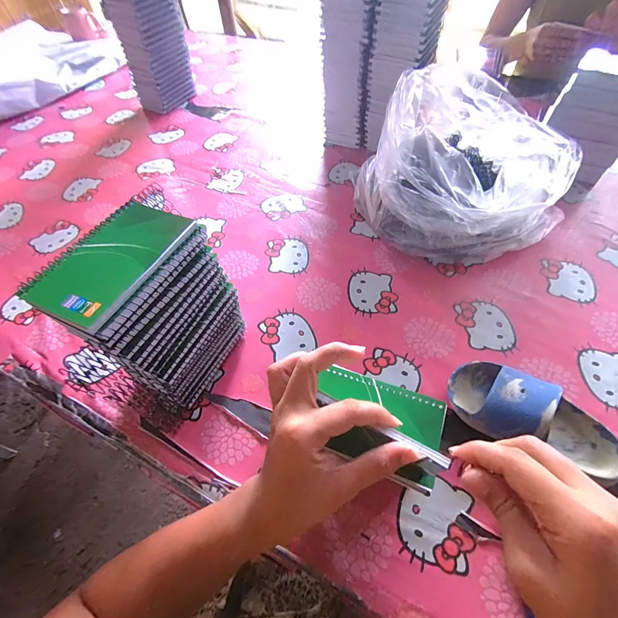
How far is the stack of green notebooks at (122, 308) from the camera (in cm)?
36.0
